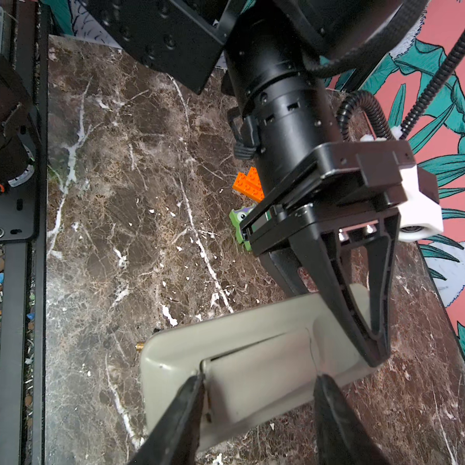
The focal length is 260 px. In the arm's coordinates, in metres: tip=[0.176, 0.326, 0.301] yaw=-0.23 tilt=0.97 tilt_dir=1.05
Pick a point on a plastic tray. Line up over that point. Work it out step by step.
Plastic tray: pixel (243, 329)
Where the gripper would land: (240, 388)
Offset right in the picture: about 0.000 m
Offset up in the picture: about 0.022 m
Picture right, in the arm's axes = (cos(yaw), sin(yaw)) = (cos(-0.23), sin(-0.23)) = (0.974, -0.228)
Picture up, in the arm's axes = (-sin(yaw), cos(yaw)) = (0.228, 0.974)
Move = offset right * picture right + offset up * picture up = 0.000 * (0.974, -0.228) + 0.022 * (0.228, 0.974) = (0.005, 0.021) m
New position = tip + move = (0.176, 0.326) + (0.005, 0.021) = (0.181, 0.347) m
Distance to move = sqrt(0.005^2 + 0.021^2) = 0.022 m
Lined up before moving (within 0.02 m)? 0.022 >= 0.02, so no
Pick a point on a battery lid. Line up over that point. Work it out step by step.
Battery lid: pixel (263, 359)
Where the gripper would land: (240, 388)
Offset right in the picture: about 0.010 m
Offset up in the picture: about 0.011 m
Picture right, in the arm's axes = (cos(yaw), sin(yaw)) = (cos(-0.23), sin(-0.23)) = (0.974, -0.228)
Picture up, in the arm's axes = (-sin(yaw), cos(yaw)) = (0.228, 0.974)
Move = offset right * picture right + offset up * picture up = 0.010 * (0.974, -0.228) + 0.011 * (0.228, 0.974) = (0.012, 0.008) m
New position = tip + move = (0.176, 0.326) + (0.012, 0.008) = (0.188, 0.334) m
Distance to move = sqrt(0.012^2 + 0.008^2) = 0.014 m
Lined up before moving (within 0.02 m)? 0.014 < 0.02, so yes
